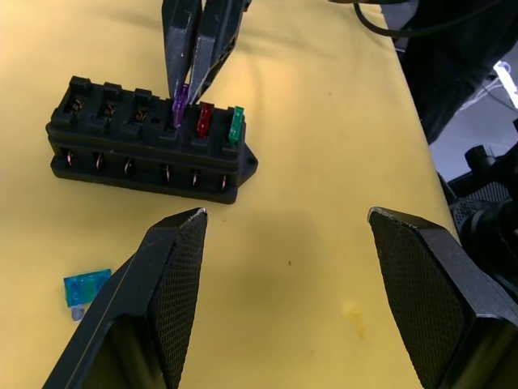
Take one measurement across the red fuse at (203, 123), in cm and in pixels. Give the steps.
Physical span: about 1.8 cm
Opposite edges: (200, 138), (208, 104)
Span in the image = sqrt((208 - 200)^2 + (138 - 104)^2) = 35 px
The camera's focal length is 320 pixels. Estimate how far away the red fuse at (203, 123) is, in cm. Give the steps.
Distance = focal length * physical span / span in the image = 320 * 1.8 / 35 = 16.5 cm
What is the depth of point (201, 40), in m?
0.137
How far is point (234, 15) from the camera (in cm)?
14.3
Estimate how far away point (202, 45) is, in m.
0.137
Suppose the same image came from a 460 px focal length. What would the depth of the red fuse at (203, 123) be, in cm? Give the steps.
Distance = focal length * physical span / span in the image = 460 * 1.8 / 35 = 23.7 cm
